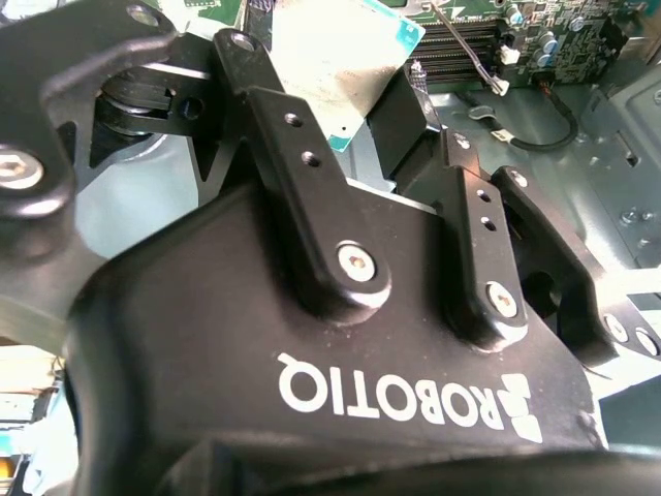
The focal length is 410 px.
What's the depth to the surface at (302,289)?
(A) 1.5 inches (B) 2.9 inches
-> B
What's the distance from my viewpoint to the surface at (558,425)?
(A) 5.1 inches (B) 3.1 inches
-> B
What distance is the surface at (163,330) from the camera at?
(A) 2.4 inches (B) 9.5 inches (C) 4.8 inches (D) 1.2 inches
-> A
